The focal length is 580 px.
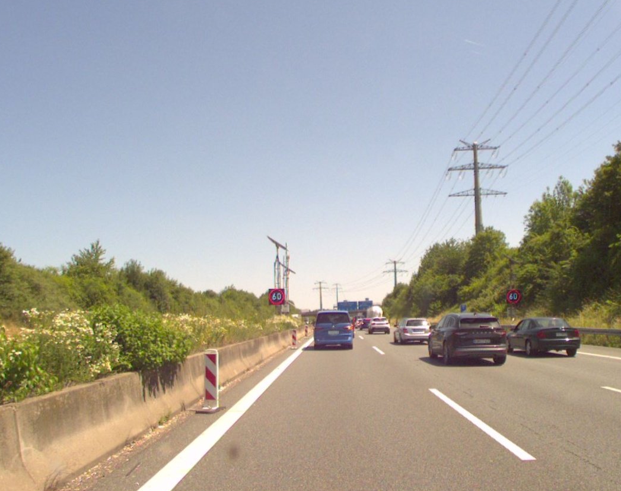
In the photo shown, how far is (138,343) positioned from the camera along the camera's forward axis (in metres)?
8.20

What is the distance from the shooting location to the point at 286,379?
13820 millimetres

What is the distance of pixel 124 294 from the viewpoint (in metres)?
74.4

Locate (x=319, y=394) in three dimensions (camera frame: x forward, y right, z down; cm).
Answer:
(1108, 20, 292)

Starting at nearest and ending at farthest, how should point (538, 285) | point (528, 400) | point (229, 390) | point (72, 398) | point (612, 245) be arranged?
point (72, 398)
point (528, 400)
point (229, 390)
point (612, 245)
point (538, 285)

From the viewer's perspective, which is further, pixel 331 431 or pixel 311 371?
pixel 311 371

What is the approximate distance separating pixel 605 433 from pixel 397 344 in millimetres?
24353

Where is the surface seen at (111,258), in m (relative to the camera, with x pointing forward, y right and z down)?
(75.71, -25.81, 1.91)

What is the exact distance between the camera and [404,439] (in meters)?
6.84

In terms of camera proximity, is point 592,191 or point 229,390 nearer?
point 229,390

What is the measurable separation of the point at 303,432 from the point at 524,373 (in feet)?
28.6

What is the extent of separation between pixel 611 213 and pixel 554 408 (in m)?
36.2

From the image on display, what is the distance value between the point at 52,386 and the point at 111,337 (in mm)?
1964

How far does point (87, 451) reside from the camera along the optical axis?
5823 millimetres

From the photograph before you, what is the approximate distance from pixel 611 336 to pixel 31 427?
27.7 m

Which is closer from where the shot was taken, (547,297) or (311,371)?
(311,371)

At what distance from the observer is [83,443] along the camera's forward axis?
234 inches

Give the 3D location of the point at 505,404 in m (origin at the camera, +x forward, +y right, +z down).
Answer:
(9.41, 3.30, 2.65)

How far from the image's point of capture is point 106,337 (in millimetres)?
7415

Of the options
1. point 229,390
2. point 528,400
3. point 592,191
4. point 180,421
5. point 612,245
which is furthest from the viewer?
point 592,191

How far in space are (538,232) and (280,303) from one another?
122 ft

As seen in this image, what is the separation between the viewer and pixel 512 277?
57.3 metres

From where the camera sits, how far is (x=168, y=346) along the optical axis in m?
8.85
